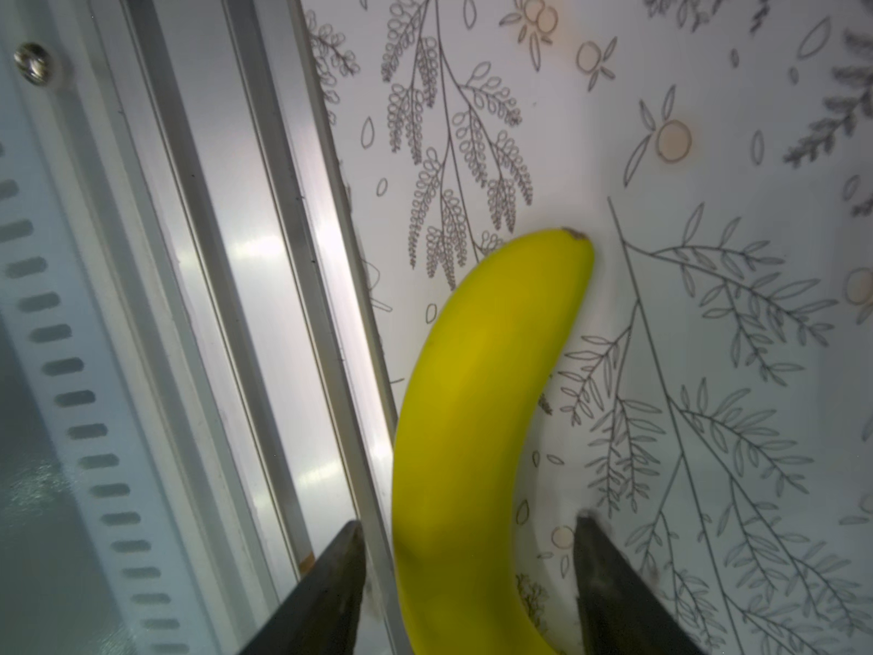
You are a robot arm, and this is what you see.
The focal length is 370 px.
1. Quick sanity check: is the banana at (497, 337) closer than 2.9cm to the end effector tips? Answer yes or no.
no
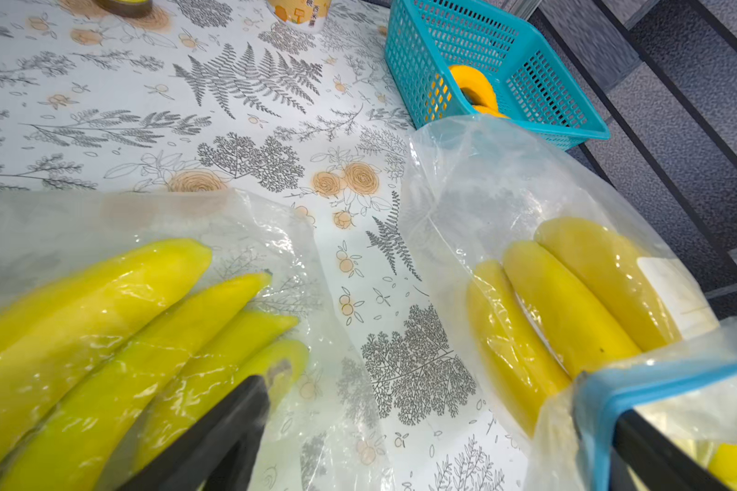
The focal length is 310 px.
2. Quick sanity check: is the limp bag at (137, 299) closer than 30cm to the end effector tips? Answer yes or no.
yes
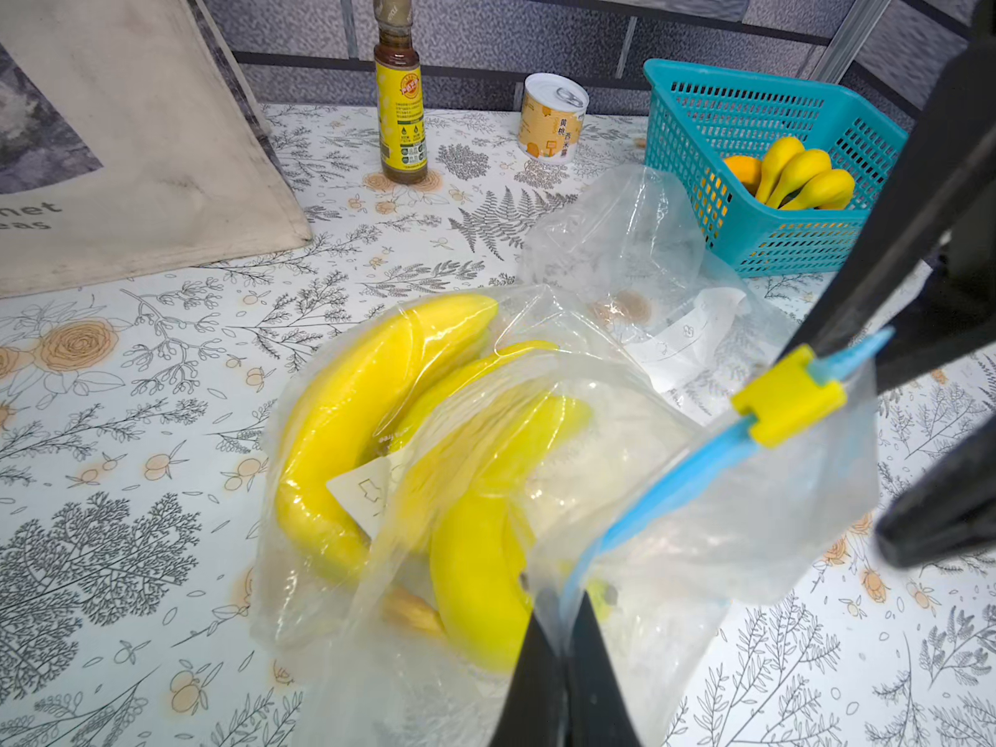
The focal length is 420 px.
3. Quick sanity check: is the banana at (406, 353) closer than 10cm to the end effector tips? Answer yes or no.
no
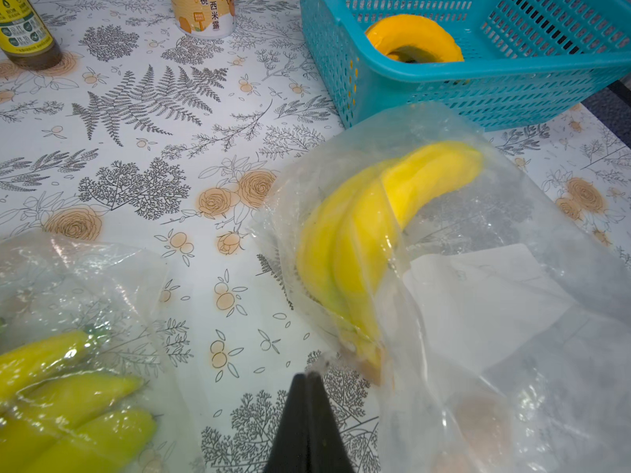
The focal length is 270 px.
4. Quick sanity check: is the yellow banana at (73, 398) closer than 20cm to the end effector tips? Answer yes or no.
yes
